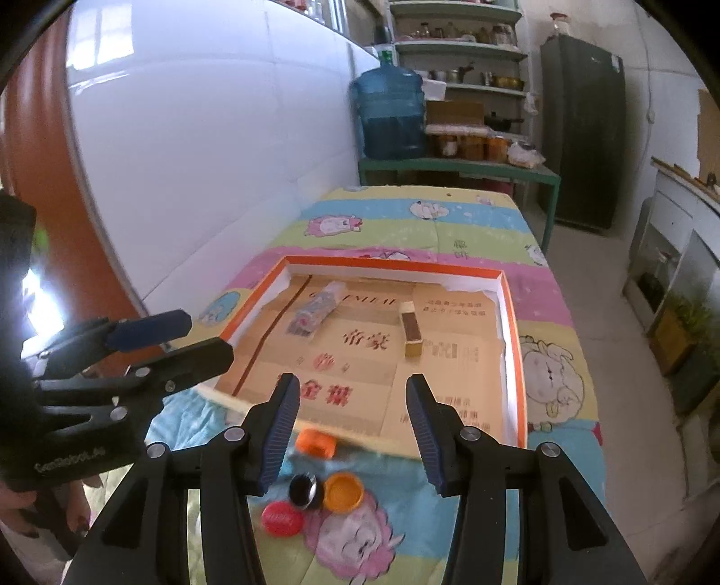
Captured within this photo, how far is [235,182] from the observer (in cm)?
40.2

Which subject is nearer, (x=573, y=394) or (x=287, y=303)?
(x=573, y=394)

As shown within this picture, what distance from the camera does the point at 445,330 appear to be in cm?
28.1

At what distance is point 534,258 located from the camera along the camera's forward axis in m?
0.38

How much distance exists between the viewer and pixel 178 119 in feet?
0.84

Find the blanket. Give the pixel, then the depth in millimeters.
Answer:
(473, 234), 449 millimeters

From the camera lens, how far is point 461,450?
72 millimetres

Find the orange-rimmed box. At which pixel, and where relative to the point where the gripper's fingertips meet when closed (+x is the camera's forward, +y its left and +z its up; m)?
(509, 315), offset (0.127, -0.158, 0.029)

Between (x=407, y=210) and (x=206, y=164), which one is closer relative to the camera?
(x=206, y=164)

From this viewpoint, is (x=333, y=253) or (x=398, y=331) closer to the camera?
(x=398, y=331)

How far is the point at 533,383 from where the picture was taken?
22.0 cm

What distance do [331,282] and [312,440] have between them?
0.20 meters

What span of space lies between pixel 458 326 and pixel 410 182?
158.6 cm

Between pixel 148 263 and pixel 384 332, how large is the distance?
0.30m

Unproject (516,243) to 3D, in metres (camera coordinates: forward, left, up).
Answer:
(0.416, -0.280, 0.113)

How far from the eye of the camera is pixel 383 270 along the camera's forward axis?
14.01 inches

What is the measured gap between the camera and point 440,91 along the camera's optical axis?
3.260 feet

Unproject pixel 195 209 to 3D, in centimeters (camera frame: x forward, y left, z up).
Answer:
(33.5, 23.0, 14.3)

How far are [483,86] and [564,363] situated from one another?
2.05 m
